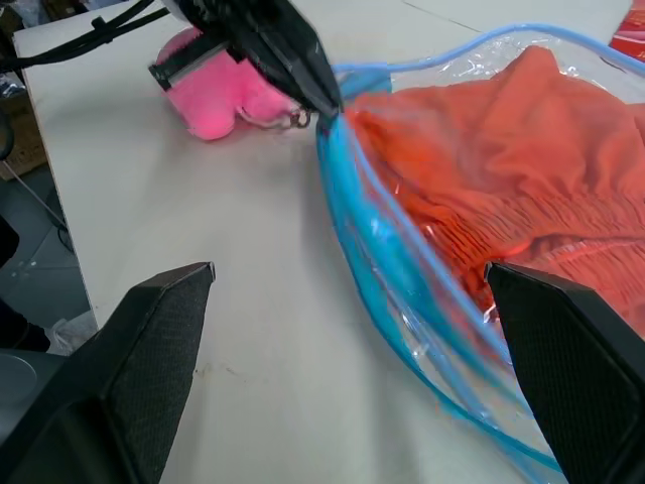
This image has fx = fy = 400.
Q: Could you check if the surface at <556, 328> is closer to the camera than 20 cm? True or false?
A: true
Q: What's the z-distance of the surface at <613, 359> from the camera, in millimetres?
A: about 61 mm
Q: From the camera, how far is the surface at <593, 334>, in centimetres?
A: about 6.5 cm
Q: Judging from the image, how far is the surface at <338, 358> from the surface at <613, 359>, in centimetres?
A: about 13.3 cm
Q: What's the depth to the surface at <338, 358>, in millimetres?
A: about 183 mm
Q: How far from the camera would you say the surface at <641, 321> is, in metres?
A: about 0.164 m
